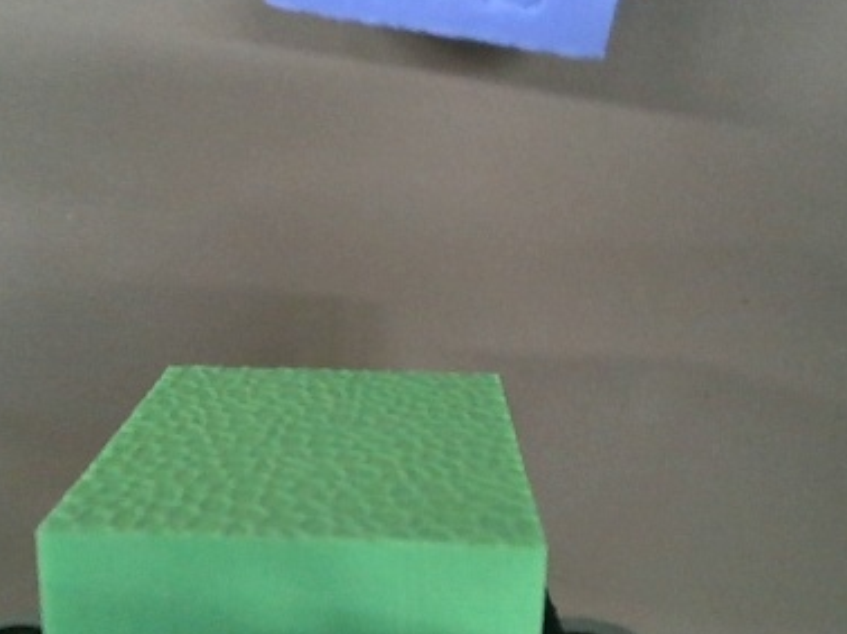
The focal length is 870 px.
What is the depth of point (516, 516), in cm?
11.1
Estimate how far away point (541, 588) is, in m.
0.105
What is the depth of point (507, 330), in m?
0.225
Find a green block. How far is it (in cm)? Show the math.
Pixel: (312, 536)
Edges: (40, 588), (545, 552)
Apparent size = √((545 − 40)² + (588 − 552)²) = 506 px
True size ≈ 6.2 cm
Distance from the camera = focal length × true size ÷ apparent size = 870 × 6.2 ÷ 506 = 10.7 cm
